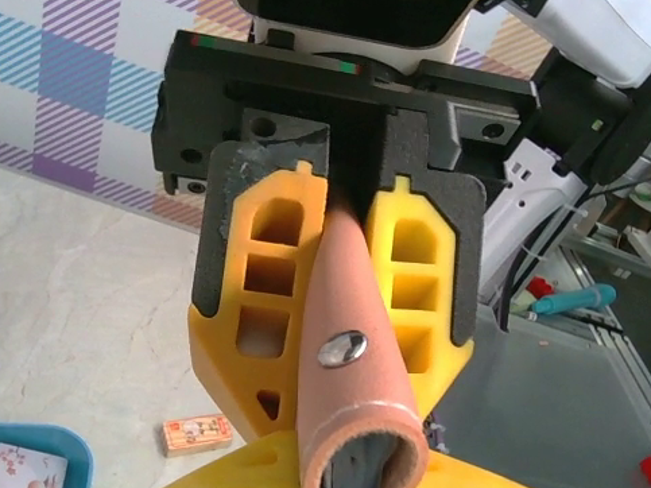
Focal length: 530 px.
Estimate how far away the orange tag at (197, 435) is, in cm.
49.8
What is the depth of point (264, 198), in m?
0.112
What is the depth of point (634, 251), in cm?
129.1
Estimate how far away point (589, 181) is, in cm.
41.8
